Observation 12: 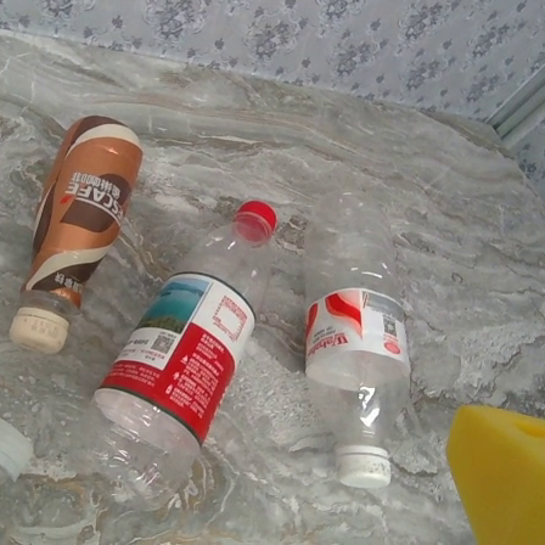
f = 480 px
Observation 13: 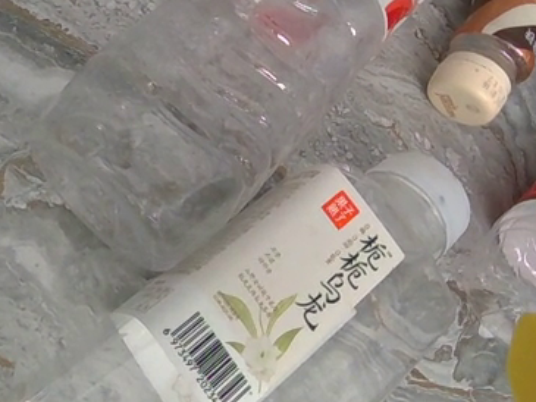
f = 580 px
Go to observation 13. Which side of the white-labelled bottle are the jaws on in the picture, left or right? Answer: Right.
